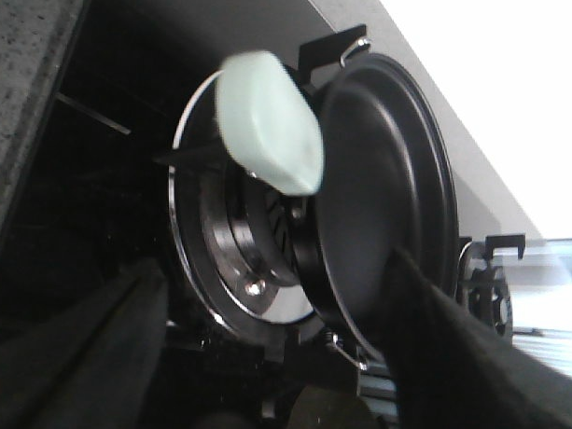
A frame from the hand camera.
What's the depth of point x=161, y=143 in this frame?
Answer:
Approximately 22.8 centimeters
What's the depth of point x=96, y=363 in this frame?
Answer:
Approximately 8.0 centimeters
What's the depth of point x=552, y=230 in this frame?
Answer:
Approximately 112.4 centimeters
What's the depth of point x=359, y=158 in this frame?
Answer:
Approximately 27.8 centimeters
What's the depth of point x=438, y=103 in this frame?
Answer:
Approximately 60.0 centimeters
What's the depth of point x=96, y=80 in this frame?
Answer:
Approximately 20.2 centimeters
